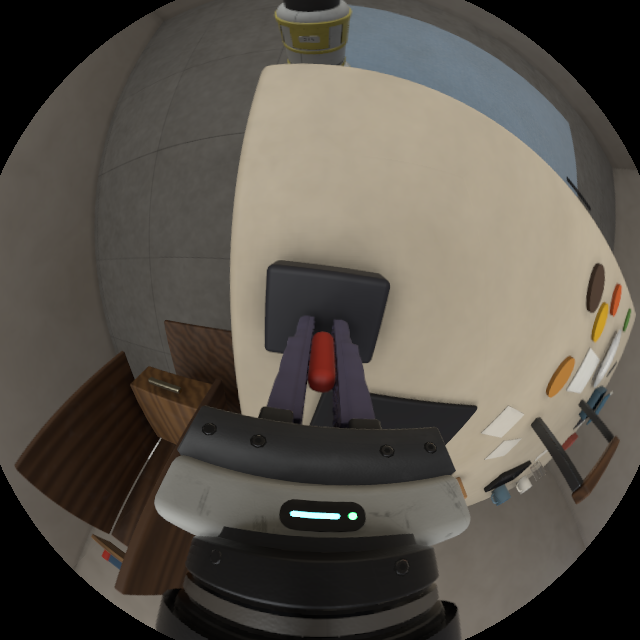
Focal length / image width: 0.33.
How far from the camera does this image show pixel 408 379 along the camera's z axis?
0.778ft

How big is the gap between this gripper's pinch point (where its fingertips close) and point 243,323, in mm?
94

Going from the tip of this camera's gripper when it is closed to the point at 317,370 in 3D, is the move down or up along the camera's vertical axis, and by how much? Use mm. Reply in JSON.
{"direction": "down", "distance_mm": 18}

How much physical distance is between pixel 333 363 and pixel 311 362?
0.01 metres

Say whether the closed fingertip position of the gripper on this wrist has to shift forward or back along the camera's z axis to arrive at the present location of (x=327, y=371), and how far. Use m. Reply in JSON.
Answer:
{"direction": "back", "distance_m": 0.069}

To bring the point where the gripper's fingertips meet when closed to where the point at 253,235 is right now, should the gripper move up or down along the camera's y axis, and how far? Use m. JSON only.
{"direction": "up", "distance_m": 0.083}

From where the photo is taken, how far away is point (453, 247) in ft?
0.57

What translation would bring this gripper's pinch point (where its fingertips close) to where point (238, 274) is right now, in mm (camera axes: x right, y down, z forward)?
(-81, -50, 24)

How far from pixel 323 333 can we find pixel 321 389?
0.04m

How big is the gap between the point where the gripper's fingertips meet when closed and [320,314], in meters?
0.01

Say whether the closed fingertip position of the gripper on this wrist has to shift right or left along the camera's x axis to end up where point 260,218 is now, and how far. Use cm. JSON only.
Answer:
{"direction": "left", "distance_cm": 5.6}

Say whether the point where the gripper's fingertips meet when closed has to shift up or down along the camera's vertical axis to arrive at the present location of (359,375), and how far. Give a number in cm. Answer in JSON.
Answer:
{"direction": "down", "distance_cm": 2.2}

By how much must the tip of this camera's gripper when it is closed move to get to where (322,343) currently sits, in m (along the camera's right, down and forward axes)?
(-0.001, 0.008, -0.046)

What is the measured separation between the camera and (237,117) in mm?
588

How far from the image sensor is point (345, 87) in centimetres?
11.2

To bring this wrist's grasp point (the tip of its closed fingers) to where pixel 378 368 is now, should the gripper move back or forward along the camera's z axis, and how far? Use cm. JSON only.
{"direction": "forward", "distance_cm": 6.3}

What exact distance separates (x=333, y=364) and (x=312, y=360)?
0.01 meters

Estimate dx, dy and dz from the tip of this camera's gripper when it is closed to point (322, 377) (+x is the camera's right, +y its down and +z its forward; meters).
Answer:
(-0.001, 0.021, -0.071)

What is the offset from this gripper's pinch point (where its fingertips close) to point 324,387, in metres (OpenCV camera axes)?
(0.000, 0.026, -0.071)

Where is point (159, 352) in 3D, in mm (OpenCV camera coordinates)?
(-1050, 213, 1097)
